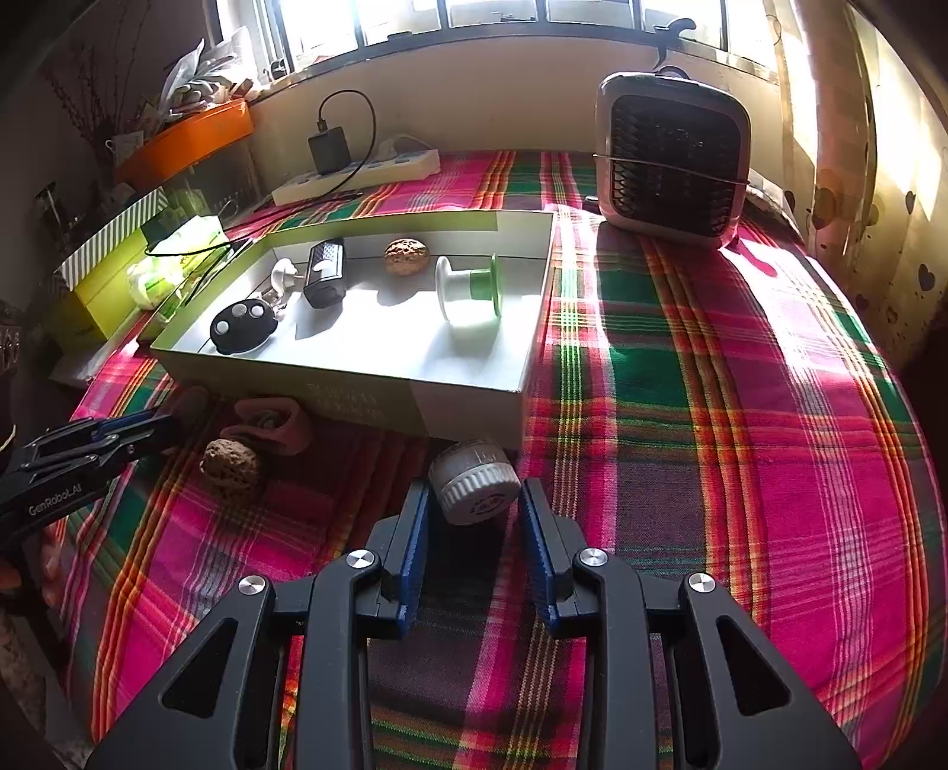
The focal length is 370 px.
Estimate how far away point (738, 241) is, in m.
0.242
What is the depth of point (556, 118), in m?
0.408
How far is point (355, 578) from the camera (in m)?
0.071
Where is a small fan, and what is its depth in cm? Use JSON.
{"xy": [673, 160], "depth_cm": 18.4}
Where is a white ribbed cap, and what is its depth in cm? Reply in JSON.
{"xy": [474, 483], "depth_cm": 10.6}
